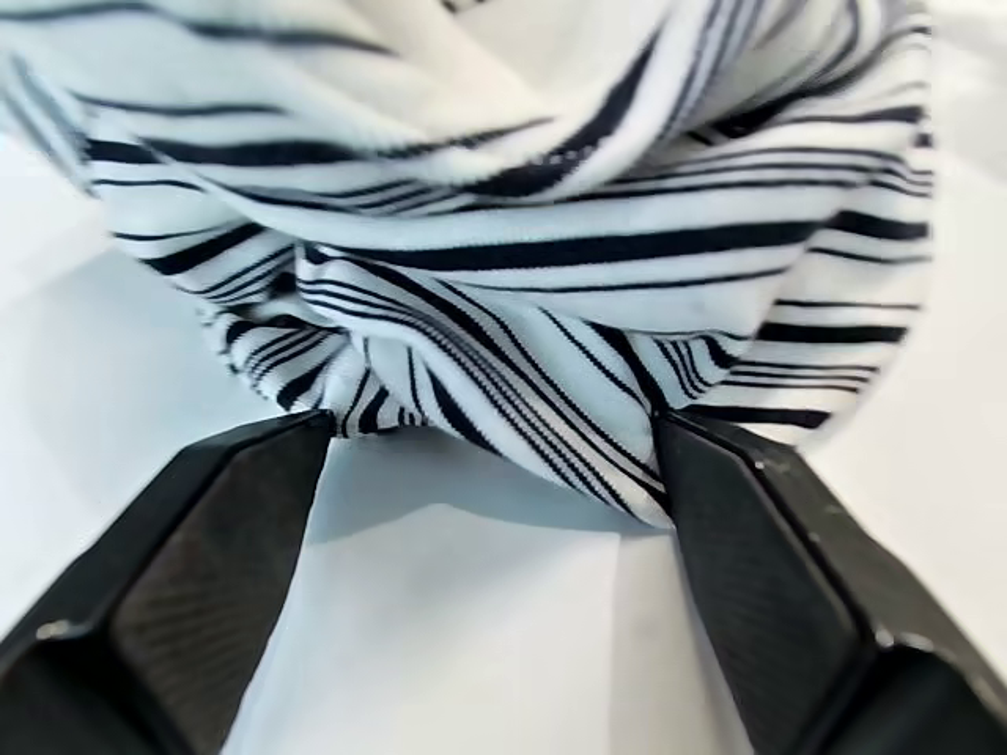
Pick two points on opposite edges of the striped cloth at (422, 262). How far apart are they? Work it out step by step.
Real size ≈ 15.0 cm
Endpoints: (143, 262), (927, 262)
Size in the image = 927 − 143 = 784 px
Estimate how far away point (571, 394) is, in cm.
8.9
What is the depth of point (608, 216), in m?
0.065
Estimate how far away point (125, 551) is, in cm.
5.4
